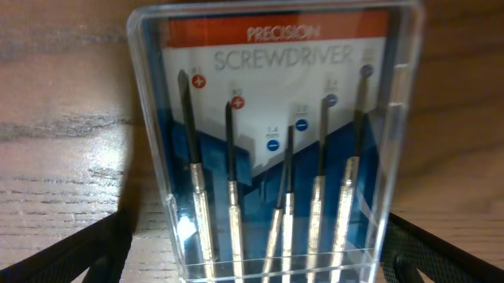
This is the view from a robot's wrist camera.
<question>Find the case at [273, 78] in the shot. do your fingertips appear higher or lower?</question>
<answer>Lower.</answer>
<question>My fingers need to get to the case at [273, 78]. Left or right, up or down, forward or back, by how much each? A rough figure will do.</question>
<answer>0.01m to the right, 0.06m up and 0.00m forward.</answer>
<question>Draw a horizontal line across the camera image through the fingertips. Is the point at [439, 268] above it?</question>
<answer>No.</answer>
